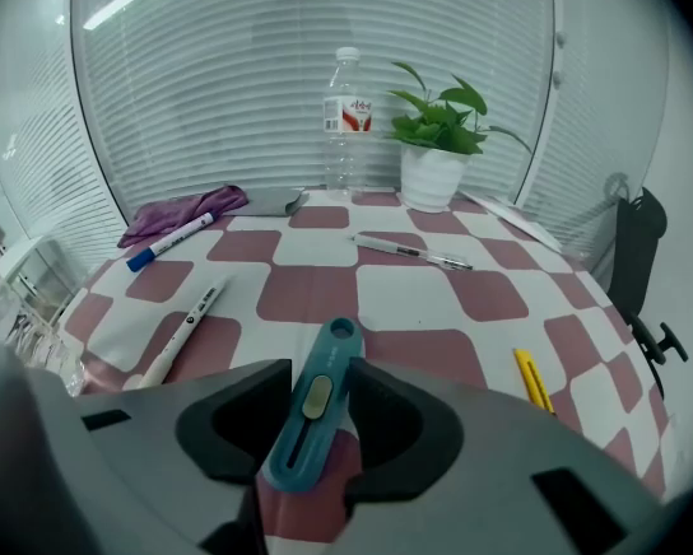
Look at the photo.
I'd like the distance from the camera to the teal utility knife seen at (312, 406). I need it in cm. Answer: It's about 9.1 cm away.
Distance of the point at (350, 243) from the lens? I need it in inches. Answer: That's 8.7 in.
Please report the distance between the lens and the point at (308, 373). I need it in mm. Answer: About 101 mm from the camera.
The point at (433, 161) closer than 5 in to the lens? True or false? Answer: false
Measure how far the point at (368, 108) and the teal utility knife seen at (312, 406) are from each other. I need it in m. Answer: roughly 0.334 m
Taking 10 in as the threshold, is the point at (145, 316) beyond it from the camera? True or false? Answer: false
